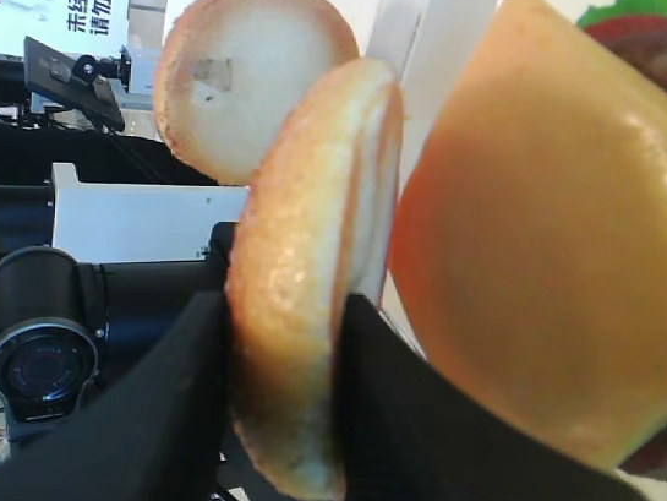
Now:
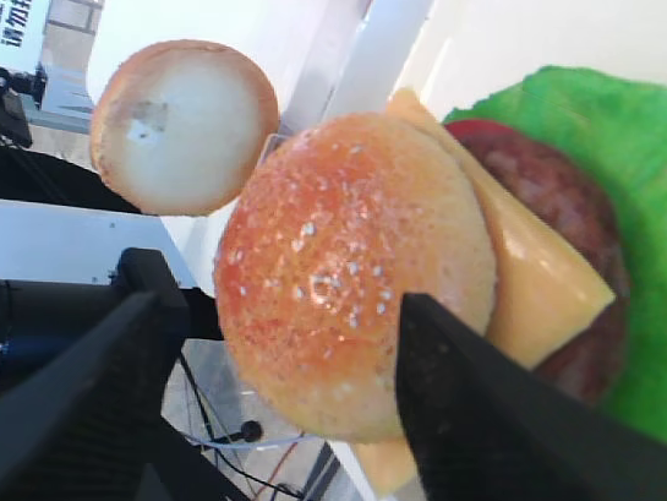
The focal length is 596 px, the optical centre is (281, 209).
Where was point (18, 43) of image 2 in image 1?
[106, 31]
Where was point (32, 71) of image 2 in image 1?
[117, 55]
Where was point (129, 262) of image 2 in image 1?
[220, 237]
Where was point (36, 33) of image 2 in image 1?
[120, 19]
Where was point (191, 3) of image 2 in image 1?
out of view
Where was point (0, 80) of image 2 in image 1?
[88, 67]
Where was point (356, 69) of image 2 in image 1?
out of view
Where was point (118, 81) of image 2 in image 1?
[174, 39]
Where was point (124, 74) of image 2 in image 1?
[180, 30]
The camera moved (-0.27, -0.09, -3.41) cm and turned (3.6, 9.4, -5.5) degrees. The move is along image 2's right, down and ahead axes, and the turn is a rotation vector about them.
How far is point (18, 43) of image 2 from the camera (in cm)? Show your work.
In image 1: (106, 31)
Lens distortion: small
With the camera's turn undone = (106, 31) rotated by (-3.6, -9.4, 5.5) degrees = (15, 40)
Parallax in x = 15 − 18 = -3 px, too small to triangulate
Depth ≈ 232.7 cm
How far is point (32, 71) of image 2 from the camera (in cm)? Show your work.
In image 1: (117, 55)
Lens distortion: small
With the camera's turn undone = (117, 55) rotated by (-3.6, -9.4, 5.5) degrees = (24, 66)
Parallax in x = 24 − 32 = -8 px, too small to triangulate
Depth ≈ 109.9 cm
